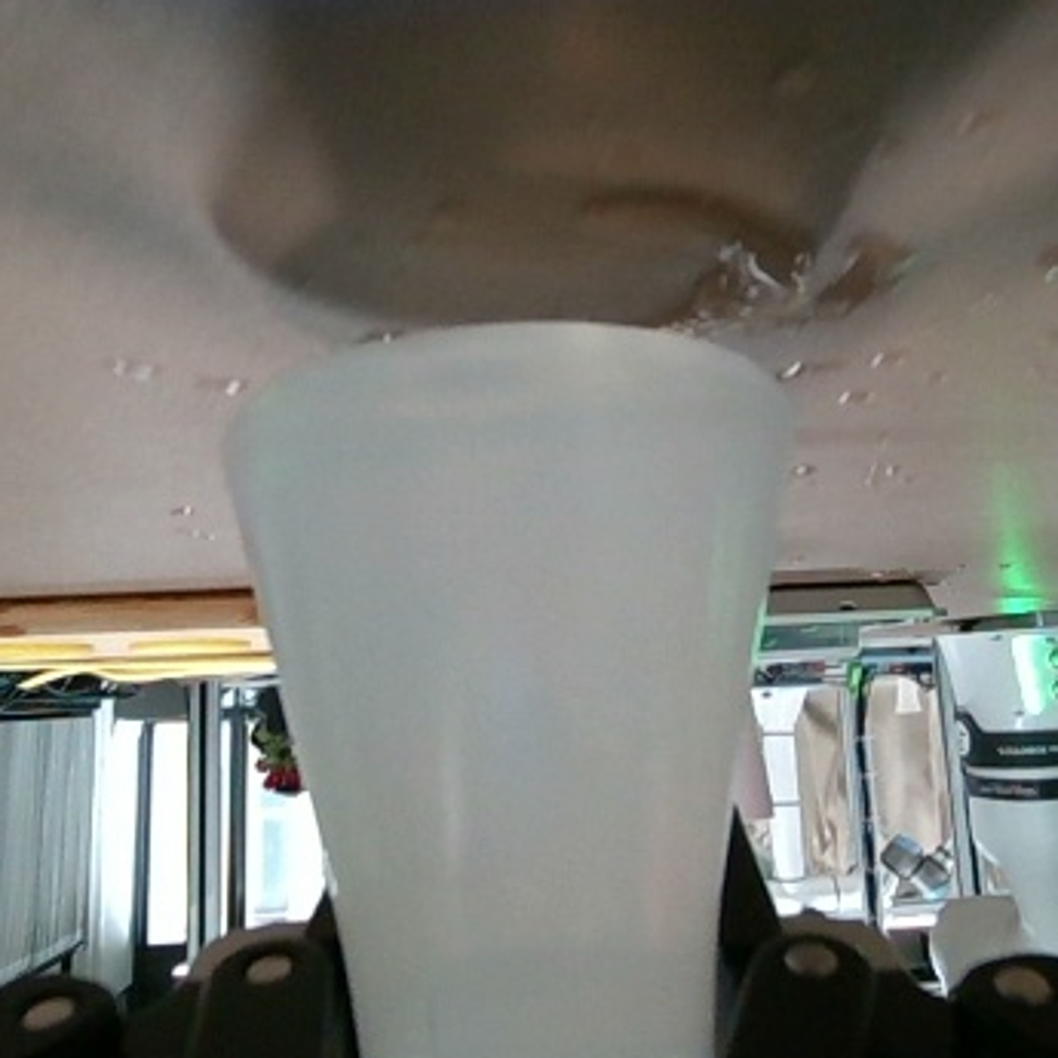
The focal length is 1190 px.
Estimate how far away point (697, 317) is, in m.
0.17
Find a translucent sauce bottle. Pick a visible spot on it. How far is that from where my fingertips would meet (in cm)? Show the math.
Where the fingertips would meet: at (557, 853), depth ≈ 16.4 cm
Translucent sauce bottle: at (516, 694), depth ≈ 12.6 cm
Forward = object depth − fingertip depth = 12.6 − 16.4 = -3.8 cm
Right of the fingertips ≈ -0.2 cm
Down from the fingertips ≈ -3.1 cm
Distance = √(forward² + right² + down²) = √((-3.8)² + (-0.2)² + (-3.1)²) = 4.9 cm
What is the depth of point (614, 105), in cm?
10.8
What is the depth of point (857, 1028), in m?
0.11
